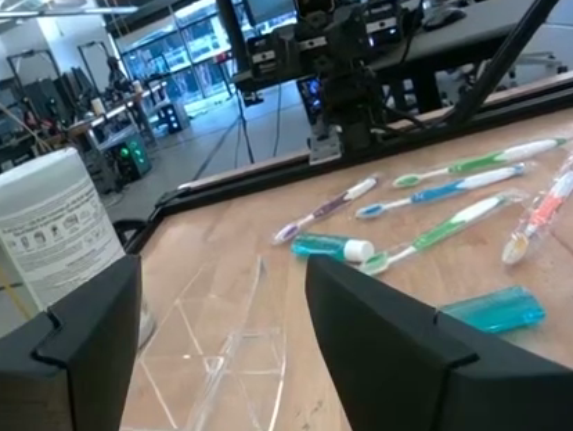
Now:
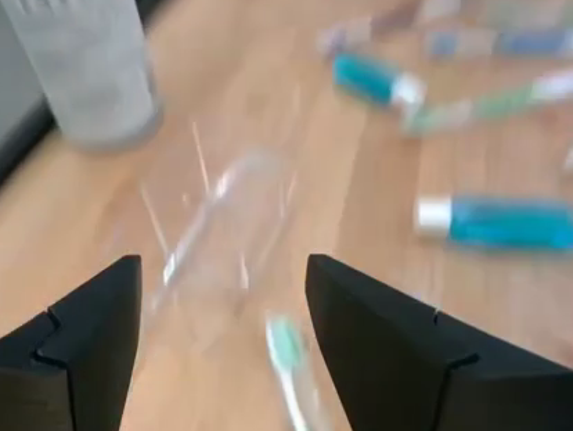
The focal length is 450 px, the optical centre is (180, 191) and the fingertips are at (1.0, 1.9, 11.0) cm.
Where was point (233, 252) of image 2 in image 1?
[245, 417]
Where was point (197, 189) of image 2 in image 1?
[199, 371]
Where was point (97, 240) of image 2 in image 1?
out of view
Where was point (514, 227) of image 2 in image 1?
[489, 319]
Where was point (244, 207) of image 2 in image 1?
[246, 375]
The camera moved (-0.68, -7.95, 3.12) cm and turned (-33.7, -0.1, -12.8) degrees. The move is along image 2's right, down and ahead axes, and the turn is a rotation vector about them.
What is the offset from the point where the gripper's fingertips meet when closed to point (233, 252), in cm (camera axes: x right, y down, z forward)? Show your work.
Match in image 1: (245, 417)
Lens distortion: small
Without the rotation = (245, 417) rotated by (33.7, 0.1, 12.8) degrees = (221, 145)
Parallax in y = 145 - 252 = -107 px
Pixels from centre = 145 - 191 = -46 px
Depth = (focal length × move down - pixels from centre × move ahead) / parallax = (450 × (-7.95) - (-46) × 3.12) / (-107) = (-3577.5 - (-143.52)) / (-107) = -3433.98 / (-107) = 32.1 cm
Right of the camera = (x - centre x) × depth / focal length = (233 - 180) × 32.1 / 450 = 3.8 cm
Down from the camera = (y - centre y) × depth / focal length = (252 - 191) × 32.1 / 450 = 4.4 cm
From the fingertips = (right, down, depth) - fingertips = (3.8, 4.4, 32.1) - (1.0, 1.9, 11.0) = (2.8, 2.5, 21.1) cm
Between the fingers? no
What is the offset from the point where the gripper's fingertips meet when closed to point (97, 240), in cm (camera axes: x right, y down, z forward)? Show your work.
Match in image 1: out of view, so can't triangulate
Depth ≈ 36.0 cm
Right of the camera = (x - centre x) × depth / focal length = (97 - 180) × 36.0 / 450 = -6.6 cm
Down from the camera = (y - centre y) × depth / focal length = (240 - 191) × 36.0 / 450 = 3.9 cm
From the fingertips = (right, down, depth) - fingertips = (-6.6, 3.9, 36.0) - (1.0, 1.9, 11.0) = (-7.6, 2.0, 25.0) cm
Between the fingers? no
